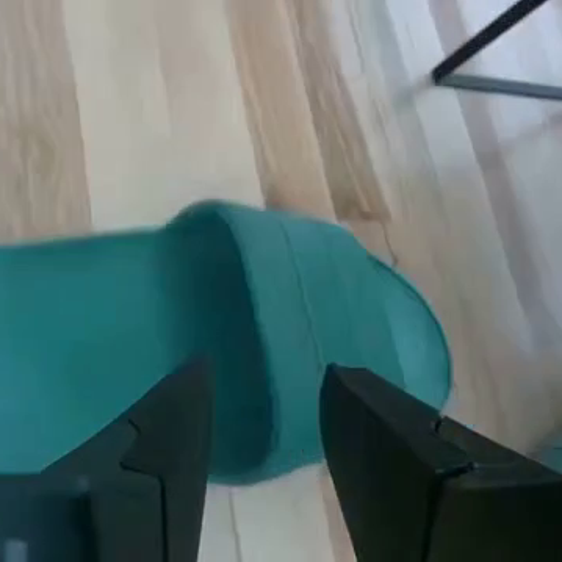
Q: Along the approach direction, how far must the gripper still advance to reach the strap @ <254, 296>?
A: 0.054 meters.
